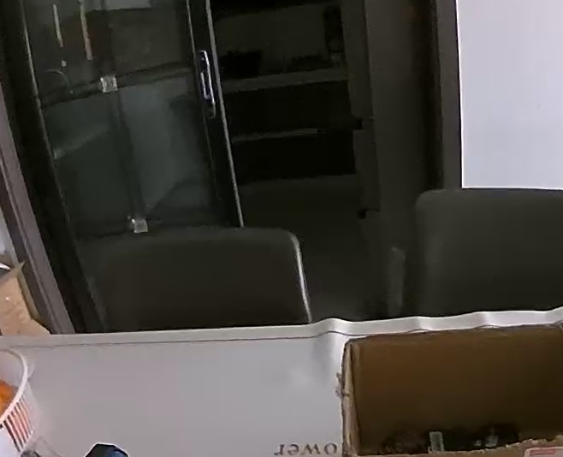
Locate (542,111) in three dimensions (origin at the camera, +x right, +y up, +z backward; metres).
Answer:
(0.749, 0.365, -1.388)

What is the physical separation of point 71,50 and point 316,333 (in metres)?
1.394

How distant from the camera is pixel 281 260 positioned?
0.834 metres

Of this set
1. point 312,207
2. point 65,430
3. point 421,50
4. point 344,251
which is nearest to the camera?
point 65,430

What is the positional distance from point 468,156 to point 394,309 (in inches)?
28.86

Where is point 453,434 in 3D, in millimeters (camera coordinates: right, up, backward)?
(175, -210, -491)

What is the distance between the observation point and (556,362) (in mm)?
452

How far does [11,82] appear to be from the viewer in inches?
65.71

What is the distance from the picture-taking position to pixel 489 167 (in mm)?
1477

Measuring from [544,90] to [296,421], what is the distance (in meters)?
1.245

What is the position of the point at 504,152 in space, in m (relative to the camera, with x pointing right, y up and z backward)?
(0.651, 0.239, -1.455)

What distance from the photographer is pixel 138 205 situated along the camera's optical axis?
1.835m

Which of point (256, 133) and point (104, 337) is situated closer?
point (104, 337)

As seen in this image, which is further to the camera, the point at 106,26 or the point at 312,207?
the point at 312,207

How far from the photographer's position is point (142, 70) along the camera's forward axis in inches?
64.34

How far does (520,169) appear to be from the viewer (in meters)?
1.468

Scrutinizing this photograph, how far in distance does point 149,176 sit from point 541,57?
4.288 ft

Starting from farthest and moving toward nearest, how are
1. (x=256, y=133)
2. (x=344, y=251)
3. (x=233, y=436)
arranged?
(x=256, y=133) → (x=344, y=251) → (x=233, y=436)

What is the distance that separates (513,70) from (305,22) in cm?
210.3

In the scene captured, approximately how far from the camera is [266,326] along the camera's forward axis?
83.8cm

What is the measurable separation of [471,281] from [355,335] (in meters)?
0.286

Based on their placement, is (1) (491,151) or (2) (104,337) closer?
(2) (104,337)

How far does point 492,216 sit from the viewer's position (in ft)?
2.901
